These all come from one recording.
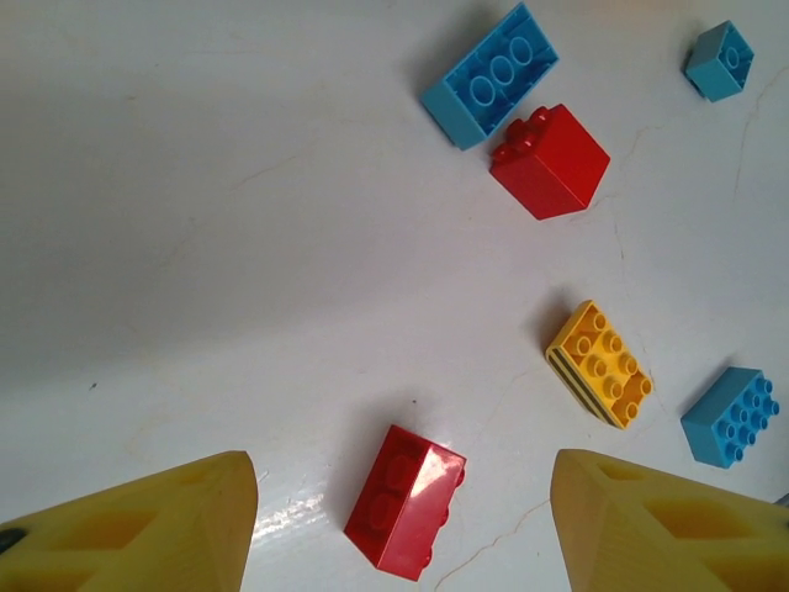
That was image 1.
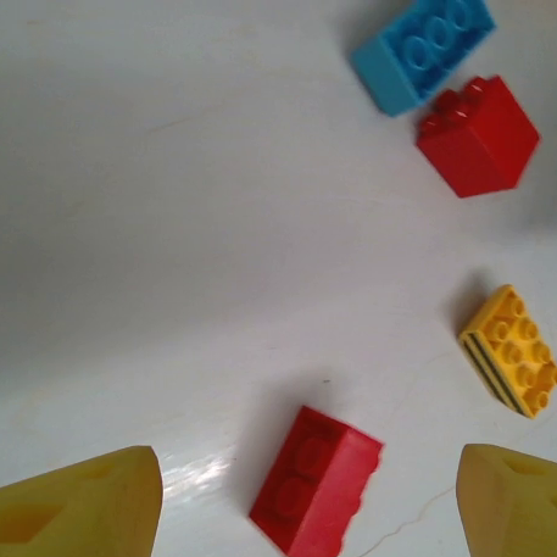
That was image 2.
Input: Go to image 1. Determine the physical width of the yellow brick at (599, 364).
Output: 3.5 centimetres
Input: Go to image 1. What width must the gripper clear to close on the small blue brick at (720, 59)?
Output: 4.1 centimetres
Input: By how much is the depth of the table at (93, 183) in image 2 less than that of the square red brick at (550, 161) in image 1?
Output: 6.0 centimetres
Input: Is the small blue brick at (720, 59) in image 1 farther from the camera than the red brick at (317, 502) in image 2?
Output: Yes
